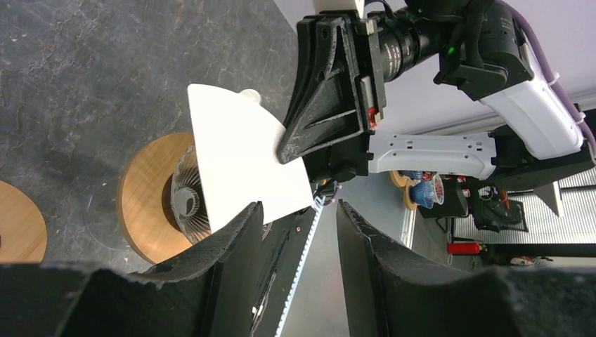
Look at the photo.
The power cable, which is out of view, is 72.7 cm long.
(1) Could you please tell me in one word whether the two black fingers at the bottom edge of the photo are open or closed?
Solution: Open
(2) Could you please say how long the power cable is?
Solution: 72.7 cm
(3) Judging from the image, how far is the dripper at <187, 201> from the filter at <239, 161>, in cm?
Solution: Around 7.2 centimeters.
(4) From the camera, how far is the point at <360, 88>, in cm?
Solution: Around 25.3 centimeters.
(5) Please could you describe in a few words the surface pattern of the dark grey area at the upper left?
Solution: Mottled, with fine lighter veins
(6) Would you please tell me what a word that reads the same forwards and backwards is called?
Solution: A palindrome
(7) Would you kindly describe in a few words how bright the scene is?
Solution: Fairly well lit
